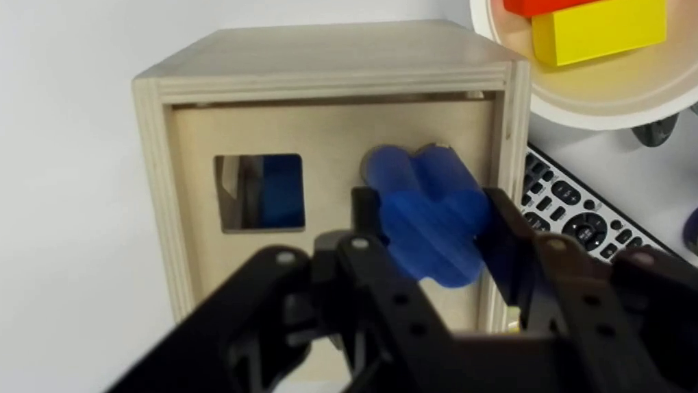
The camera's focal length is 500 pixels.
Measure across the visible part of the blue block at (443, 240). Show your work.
Actual size ≈ 5.0 cm
Endpoints: (414, 154), (459, 287)
Size in pixels = sqrt((459 - 414)^2 + (287 - 154)^2) = 140 px
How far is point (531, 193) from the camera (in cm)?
32.0
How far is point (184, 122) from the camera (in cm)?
18.6
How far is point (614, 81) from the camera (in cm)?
28.0
